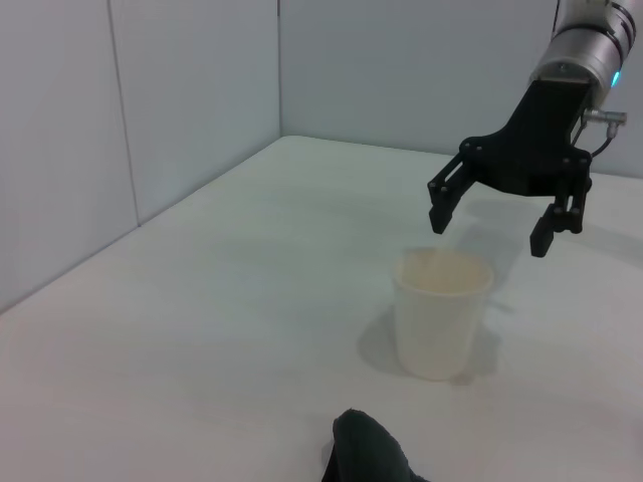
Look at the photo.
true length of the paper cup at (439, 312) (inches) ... 3.9
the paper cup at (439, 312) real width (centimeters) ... 6.4
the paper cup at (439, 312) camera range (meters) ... 0.424
